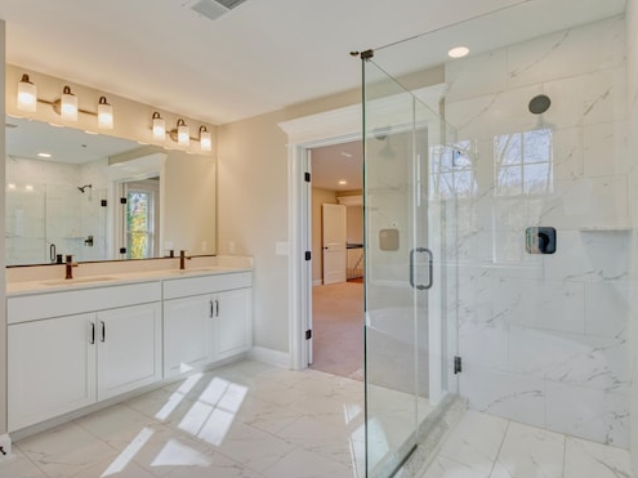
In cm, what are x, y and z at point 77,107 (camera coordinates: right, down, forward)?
(-184, -102, 283)

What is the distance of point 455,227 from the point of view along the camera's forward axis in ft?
7.71

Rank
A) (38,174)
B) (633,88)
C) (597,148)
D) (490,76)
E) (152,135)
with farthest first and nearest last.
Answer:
(152,135) → (38,174) → (490,76) → (597,148) → (633,88)

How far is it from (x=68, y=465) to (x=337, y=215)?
6.97 metres

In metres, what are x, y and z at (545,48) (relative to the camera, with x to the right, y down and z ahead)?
(1.39, -1.16, 2.00)

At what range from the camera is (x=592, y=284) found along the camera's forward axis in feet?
6.19

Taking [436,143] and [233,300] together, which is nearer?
[436,143]

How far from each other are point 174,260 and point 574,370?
3.35 m

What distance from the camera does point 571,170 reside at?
1.94 metres

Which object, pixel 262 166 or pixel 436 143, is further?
pixel 262 166

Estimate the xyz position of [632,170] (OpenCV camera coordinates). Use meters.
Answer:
(1.54, -0.33, 1.59)

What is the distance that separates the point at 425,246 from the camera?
238cm

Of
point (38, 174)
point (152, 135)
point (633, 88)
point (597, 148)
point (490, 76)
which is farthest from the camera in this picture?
point (152, 135)

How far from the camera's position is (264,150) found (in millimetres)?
3491

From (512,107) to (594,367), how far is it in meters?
1.63

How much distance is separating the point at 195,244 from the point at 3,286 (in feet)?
5.48

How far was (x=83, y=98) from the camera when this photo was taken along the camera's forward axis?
288cm

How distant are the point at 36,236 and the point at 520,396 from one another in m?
3.50

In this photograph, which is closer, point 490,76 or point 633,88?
point 633,88

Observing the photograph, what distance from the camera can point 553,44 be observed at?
6.49ft

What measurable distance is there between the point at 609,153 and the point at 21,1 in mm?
3225

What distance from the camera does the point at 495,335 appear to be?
7.31ft

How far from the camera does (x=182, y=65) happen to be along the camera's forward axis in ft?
8.32
